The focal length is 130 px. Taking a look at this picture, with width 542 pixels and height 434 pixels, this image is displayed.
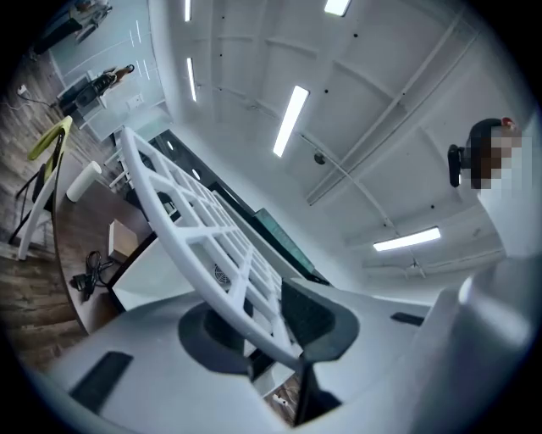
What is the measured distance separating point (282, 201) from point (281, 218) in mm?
402

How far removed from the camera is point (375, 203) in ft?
5.77

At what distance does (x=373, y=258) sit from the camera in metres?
2.64

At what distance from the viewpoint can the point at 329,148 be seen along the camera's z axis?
202.5 cm

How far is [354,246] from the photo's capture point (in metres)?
2.72

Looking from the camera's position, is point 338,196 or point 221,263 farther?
point 338,196

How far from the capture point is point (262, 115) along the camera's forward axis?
2.26m

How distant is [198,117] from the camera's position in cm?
315.5

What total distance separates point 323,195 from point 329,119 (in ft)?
4.81

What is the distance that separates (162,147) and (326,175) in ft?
16.40

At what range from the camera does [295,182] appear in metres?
3.05

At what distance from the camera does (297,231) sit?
9.123 ft

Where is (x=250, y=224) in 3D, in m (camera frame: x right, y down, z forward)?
(-0.052, 0.020, 0.328)

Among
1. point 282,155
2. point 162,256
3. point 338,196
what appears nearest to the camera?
point 162,256

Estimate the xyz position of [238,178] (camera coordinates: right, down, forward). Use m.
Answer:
(-0.745, -0.892, 2.873)

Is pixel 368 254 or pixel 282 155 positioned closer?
pixel 282 155

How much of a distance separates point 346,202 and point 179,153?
4.91 m

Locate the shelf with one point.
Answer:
(190,225)
